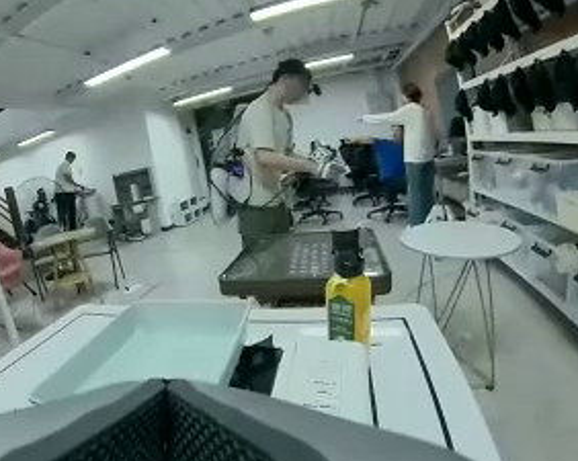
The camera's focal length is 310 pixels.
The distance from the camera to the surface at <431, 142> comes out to 11.2 ft.
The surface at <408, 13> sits 13.6 ft from the camera.
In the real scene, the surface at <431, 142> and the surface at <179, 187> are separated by 13.4 ft, point to point.
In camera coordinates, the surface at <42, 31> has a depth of 7.0 ft.
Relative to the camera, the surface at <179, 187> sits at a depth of 17.9 ft.
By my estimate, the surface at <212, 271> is 10.5 ft from the camera.
